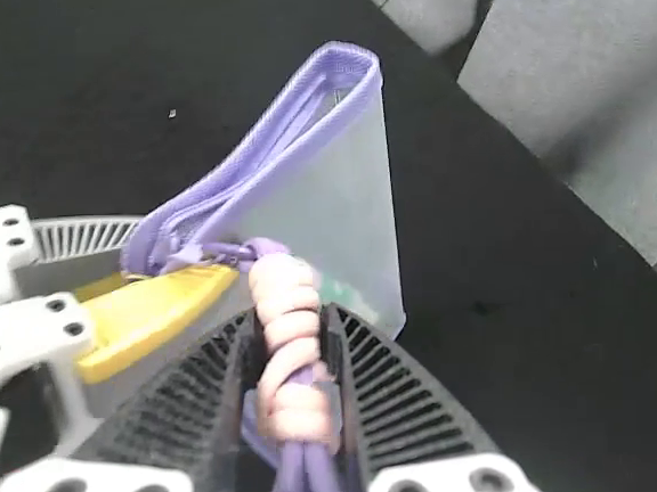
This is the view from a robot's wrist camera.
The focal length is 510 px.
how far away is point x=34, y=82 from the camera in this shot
39.3 cm
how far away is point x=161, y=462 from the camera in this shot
8.3 cm
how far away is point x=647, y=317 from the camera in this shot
40.1 cm
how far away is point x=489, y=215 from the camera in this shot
41.5 cm
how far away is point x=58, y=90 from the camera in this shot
39.4 cm
